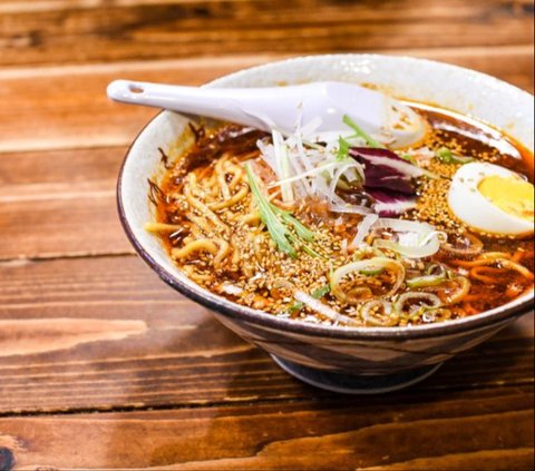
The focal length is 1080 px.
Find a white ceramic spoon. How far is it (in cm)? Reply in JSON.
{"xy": [285, 107], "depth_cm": 57.1}
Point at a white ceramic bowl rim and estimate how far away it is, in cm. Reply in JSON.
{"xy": [301, 325], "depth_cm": 42.5}
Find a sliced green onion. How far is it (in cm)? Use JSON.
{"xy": [368, 267], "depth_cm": 48.4}
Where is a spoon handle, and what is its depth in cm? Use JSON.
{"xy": [205, 100], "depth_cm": 55.6}
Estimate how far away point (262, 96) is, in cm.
56.8
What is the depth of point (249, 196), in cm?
53.9
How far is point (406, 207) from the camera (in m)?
0.530
